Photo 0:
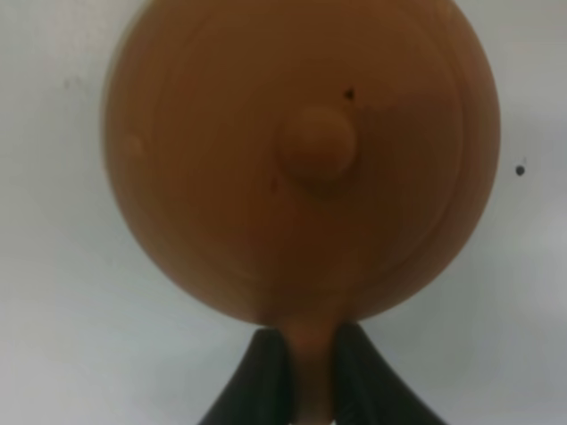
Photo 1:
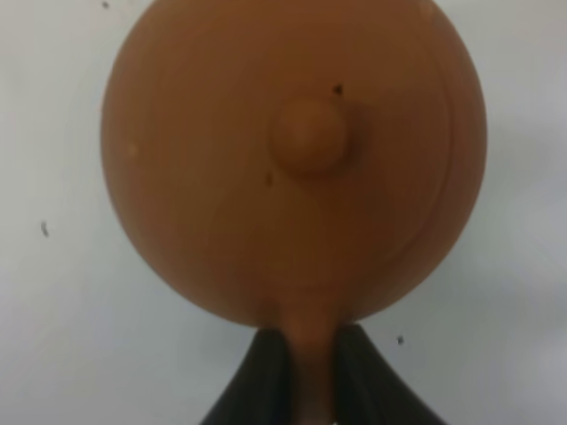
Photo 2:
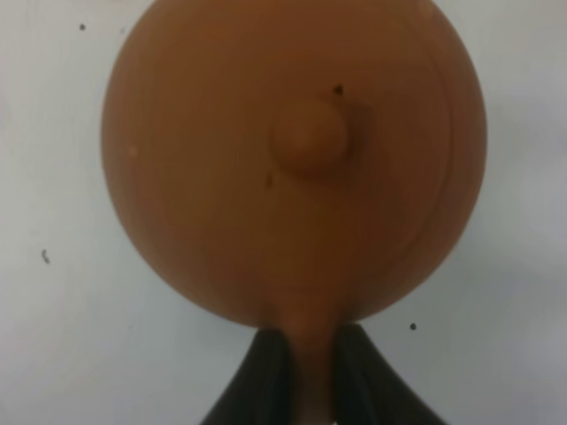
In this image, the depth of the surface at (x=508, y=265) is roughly 24.8 centimeters.
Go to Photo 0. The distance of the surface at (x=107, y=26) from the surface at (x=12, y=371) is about 10.5 centimeters.
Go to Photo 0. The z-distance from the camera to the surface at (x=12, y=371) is 16.2 centimeters.
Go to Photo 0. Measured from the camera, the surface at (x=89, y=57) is 14.9 centimeters away.
